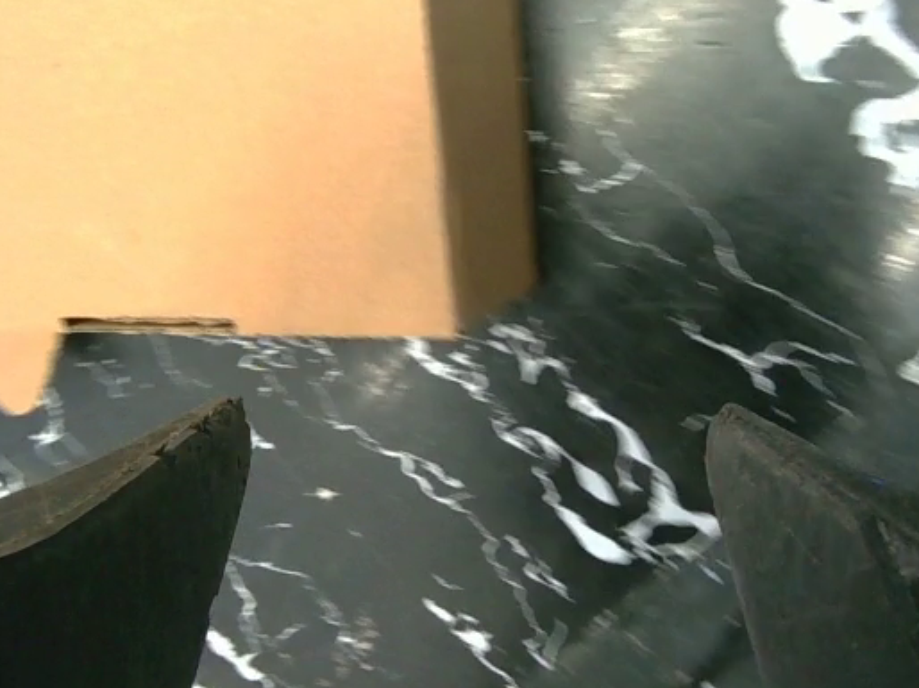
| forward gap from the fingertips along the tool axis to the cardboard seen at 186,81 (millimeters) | 78 |
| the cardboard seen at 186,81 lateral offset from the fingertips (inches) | 2.7 to the left |
